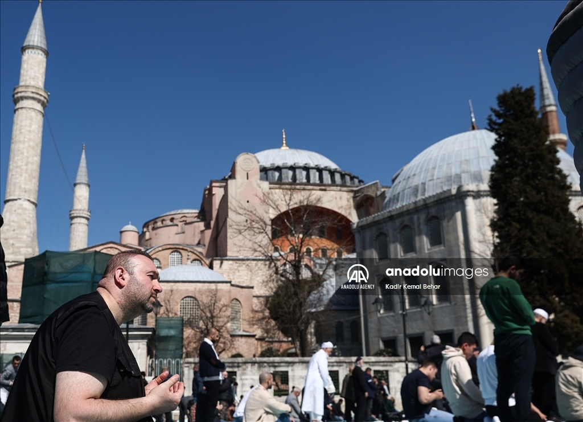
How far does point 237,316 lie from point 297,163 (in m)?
21.8

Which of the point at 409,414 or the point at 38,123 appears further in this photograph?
the point at 38,123

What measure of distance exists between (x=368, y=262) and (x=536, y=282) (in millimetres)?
11078

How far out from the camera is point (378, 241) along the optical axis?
31.0m

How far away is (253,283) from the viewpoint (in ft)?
126

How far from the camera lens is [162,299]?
109 feet

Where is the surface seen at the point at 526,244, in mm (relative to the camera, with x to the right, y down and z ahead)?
(9211, 1314, 21781)

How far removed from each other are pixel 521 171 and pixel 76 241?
41138 mm

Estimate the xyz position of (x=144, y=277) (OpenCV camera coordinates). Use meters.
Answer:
(-0.62, 0.28, 2.36)

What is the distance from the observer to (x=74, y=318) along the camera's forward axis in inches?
79.9

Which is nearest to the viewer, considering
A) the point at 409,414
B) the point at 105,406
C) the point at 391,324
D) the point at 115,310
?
the point at 105,406

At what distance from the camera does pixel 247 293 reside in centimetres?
3584

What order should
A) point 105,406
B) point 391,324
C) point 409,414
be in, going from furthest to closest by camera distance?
1. point 391,324
2. point 409,414
3. point 105,406

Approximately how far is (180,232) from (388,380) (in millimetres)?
34113

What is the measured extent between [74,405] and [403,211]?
28620 mm

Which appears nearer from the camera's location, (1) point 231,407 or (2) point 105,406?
(2) point 105,406

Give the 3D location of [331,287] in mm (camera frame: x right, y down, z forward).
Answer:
(2625, 5062, 36938)

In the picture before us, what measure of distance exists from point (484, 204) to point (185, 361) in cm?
1599

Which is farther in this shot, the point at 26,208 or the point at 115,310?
the point at 26,208

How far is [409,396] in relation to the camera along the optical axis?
609 centimetres

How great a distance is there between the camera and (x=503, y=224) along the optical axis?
23297mm

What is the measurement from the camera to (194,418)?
970 cm

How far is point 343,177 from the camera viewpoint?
5241cm
